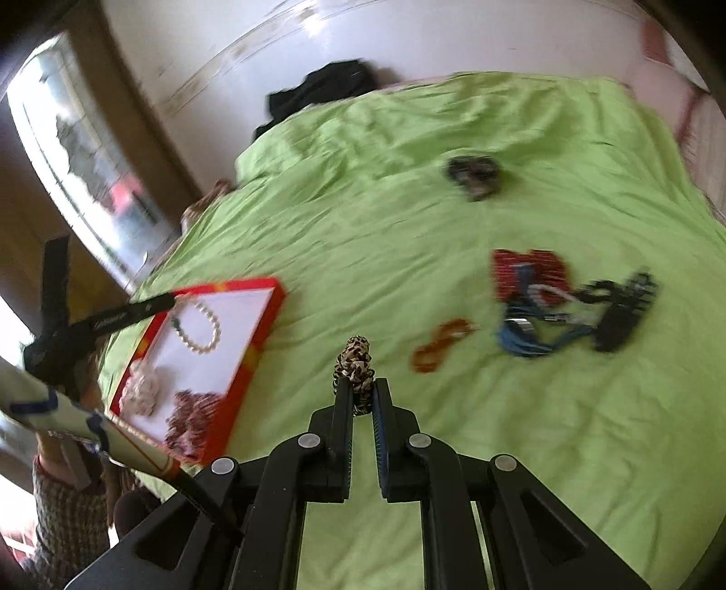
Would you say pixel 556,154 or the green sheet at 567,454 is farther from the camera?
pixel 556,154
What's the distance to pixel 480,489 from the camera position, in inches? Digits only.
2.5
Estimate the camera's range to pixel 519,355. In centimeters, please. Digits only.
23.1
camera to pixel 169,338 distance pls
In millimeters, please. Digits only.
402
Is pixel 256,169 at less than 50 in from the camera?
Yes
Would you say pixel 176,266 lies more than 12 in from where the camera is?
Yes
